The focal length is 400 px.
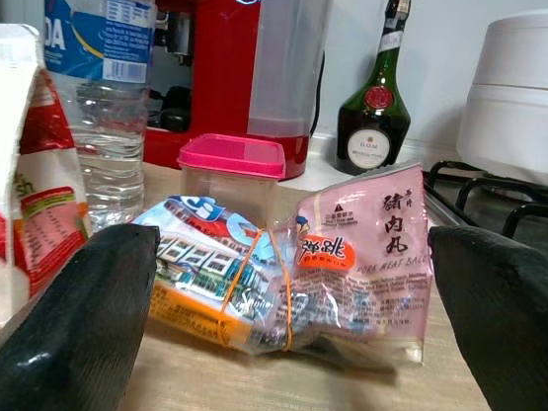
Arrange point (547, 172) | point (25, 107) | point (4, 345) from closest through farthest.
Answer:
point (4, 345) < point (25, 107) < point (547, 172)

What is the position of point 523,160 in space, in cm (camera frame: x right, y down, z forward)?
(26.4, -4.8, 42.5)

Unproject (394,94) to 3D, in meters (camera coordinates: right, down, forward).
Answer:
(0.161, -0.150, 0.537)

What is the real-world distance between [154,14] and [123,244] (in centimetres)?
20.9

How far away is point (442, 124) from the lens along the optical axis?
2.089ft

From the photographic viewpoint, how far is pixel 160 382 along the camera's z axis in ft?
0.479

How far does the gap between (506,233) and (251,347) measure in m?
0.263

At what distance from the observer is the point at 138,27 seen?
228mm

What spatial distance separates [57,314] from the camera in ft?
0.195

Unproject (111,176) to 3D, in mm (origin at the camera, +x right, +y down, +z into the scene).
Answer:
(-106, -19, 255)

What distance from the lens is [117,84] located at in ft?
0.759

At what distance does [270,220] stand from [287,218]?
49 millimetres

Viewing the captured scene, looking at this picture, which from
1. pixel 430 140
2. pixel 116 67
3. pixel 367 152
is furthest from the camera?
pixel 430 140

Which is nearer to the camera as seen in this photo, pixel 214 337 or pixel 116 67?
pixel 214 337

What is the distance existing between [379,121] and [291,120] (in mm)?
142

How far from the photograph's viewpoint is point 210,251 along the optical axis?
0.175m

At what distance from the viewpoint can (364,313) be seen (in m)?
0.152

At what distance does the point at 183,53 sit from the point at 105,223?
30.5cm

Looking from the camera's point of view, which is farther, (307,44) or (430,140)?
(430,140)

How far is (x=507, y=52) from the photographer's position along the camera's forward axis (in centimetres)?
43.8

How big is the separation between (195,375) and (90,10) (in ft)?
0.637

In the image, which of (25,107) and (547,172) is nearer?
(25,107)

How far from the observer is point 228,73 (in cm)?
42.9
